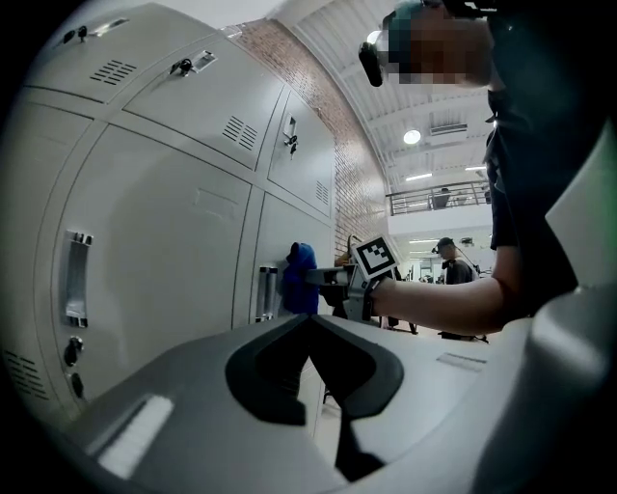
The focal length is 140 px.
**Question:** Pixel 209,217 to pixel 219,127, how far?
a: 9.0 cm
b: 32.8 cm
c: 17.2 cm
d: 4.7 cm
**Answer:** c

**Question:** Between pixel 218,126 and pixel 350,205, which is further from where the shot was taken?
a: pixel 218,126
b: pixel 350,205
**Answer:** b

**Question:** quick check: pixel 231,248 or pixel 282,150 closer to cam?
a: pixel 282,150
b: pixel 231,248
**Answer:** b

**Question:** How much distance separates the camera from pixel 329,249?
a: 25.0 cm
b: 45.2 cm
c: 81.7 cm
d: 147.8 cm
**Answer:** b

**Question:** So how far away from us is pixel 209,217 in this picture?
a: 19.0 cm
b: 11.3 cm
c: 6.8 cm
**Answer:** a

**Question:** Work out how far pixel 282,150 is from pixel 218,126.
a: 16.5 cm
b: 9.3 cm
**Answer:** a

